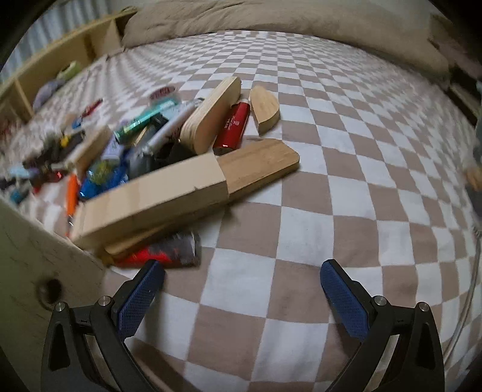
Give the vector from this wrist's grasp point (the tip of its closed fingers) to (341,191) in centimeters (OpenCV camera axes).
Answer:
(7.8, -5.0, 0.5)

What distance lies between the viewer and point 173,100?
7.44 inches

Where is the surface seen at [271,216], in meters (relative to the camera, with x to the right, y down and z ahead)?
(0.019, 0.006, 0.126)

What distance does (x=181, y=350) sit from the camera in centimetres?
8.0

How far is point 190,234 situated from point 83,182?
13.8cm

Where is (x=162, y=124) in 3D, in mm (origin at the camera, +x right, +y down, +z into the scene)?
(-77, -80, 155)

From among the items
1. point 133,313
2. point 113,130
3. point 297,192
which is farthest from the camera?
point 113,130

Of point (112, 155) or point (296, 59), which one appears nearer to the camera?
point (112, 155)

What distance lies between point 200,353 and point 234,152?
147 mm

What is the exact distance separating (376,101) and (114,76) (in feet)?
2.457

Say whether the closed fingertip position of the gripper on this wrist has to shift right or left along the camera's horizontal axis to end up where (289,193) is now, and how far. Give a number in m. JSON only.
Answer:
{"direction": "right", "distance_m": 0.034}

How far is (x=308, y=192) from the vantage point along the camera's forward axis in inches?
5.32

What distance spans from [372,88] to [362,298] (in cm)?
40.9

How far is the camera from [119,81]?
1.152 ft

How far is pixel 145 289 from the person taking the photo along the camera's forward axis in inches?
3.22

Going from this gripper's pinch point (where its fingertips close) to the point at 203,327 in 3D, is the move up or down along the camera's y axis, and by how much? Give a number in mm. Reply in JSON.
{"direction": "down", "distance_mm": 31}

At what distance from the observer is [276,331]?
3.37 inches

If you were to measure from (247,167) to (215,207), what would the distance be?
0.131 feet

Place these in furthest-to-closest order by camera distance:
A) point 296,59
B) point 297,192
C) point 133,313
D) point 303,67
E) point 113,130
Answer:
1. point 296,59
2. point 303,67
3. point 113,130
4. point 297,192
5. point 133,313

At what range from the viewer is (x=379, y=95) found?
0.790 ft

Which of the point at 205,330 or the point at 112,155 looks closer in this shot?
the point at 205,330

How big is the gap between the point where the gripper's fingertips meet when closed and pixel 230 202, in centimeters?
4.1

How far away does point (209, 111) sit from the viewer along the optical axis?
14.6 cm

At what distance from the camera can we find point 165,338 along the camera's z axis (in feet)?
0.275

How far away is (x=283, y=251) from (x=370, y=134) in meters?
0.186

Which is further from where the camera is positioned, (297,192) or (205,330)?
(297,192)

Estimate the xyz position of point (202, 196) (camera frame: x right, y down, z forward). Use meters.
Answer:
(-0.023, -0.006, 0.107)
